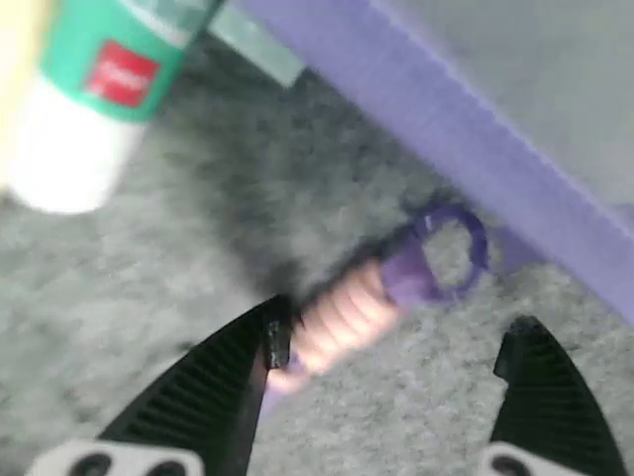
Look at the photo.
### Between the spot at pixel 425,452 and the pink coil @ 343,313, which is nearer the lens?
The pink coil @ 343,313 is closer.

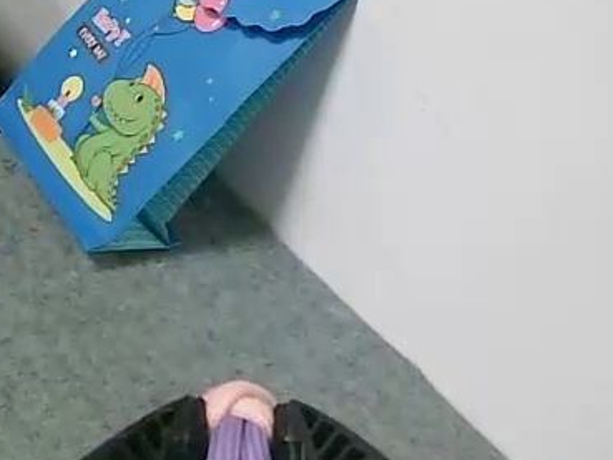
### Between the spot at pixel 133,83 and the pink bead @ 238,404, which is nearer the lens?
The pink bead @ 238,404 is closer.

